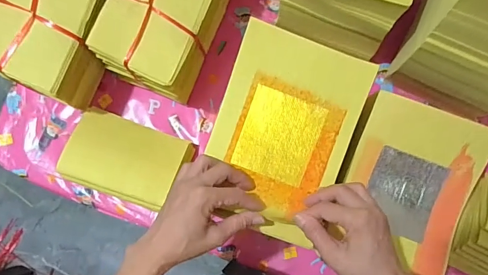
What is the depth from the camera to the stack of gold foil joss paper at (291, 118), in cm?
45.0
